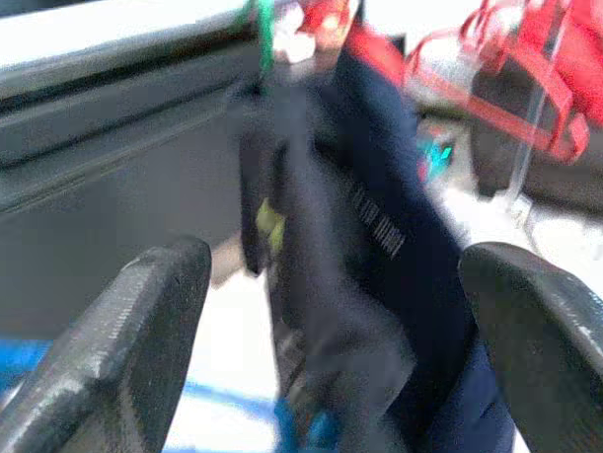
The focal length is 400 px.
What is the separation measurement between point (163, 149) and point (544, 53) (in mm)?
773

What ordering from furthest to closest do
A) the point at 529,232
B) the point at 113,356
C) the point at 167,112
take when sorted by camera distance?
1. the point at 529,232
2. the point at 167,112
3. the point at 113,356

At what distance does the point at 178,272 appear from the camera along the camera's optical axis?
0.077m

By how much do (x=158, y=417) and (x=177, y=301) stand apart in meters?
0.020

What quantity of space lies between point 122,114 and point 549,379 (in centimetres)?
93.7

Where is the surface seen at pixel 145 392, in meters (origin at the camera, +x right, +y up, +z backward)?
(-0.024, -0.026, -0.062)

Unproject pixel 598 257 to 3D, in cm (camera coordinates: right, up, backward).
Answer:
(83.6, -8.6, -109.5)

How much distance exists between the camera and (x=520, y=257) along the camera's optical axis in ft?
0.272

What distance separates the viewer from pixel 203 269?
0.095 metres

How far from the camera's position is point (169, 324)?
0.231ft

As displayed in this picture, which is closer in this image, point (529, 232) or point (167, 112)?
point (167, 112)

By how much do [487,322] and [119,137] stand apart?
0.868 m

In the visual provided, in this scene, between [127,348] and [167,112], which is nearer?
[127,348]

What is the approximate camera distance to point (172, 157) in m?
0.840

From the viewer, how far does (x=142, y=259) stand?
8.0cm

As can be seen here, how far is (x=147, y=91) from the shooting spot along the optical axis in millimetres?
875

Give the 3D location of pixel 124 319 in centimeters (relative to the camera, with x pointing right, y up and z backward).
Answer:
(-2.7, -1.4, -6.1)

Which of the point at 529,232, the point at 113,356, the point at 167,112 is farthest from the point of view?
the point at 529,232

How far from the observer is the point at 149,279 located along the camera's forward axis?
7.0 cm

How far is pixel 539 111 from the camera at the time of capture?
0.777 meters

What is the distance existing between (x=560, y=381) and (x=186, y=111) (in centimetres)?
89.3

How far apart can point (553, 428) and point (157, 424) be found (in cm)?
6.7
